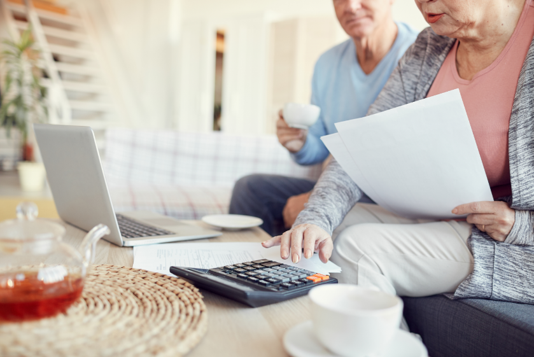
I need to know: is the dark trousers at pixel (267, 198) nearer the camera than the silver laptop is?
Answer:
No.
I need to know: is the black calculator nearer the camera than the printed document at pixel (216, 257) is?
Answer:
Yes.
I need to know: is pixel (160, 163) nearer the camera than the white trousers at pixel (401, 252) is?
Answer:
No.
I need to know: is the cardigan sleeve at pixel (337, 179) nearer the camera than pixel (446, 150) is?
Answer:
No.
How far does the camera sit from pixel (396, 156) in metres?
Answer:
0.923 meters.
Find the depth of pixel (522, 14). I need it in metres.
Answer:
0.980 meters.
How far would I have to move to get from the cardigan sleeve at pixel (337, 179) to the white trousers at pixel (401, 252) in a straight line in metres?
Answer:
0.183 meters.
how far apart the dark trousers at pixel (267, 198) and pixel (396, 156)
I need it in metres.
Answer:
0.761 meters.
